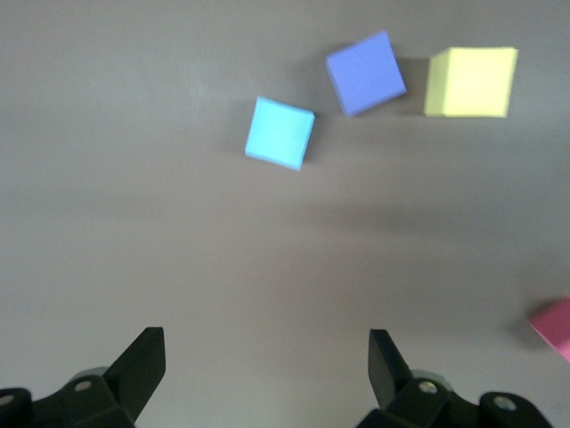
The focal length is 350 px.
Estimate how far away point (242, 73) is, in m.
0.405
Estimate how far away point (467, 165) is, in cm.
42.2
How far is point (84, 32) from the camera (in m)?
0.401
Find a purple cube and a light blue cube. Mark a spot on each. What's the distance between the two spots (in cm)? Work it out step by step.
Purple cube: pixel (365, 75), depth ≈ 34.4 cm
Light blue cube: pixel (281, 127), depth ≈ 36.3 cm
Gap across the image ≈ 9.6 cm
Depth gap = 36.3 - 34.4 = 1.9 cm
Distance = sqrt(gap across the image^2 + depth gap^2) = sqrt(9.6^2 + 1.9^2) = 9.8 cm
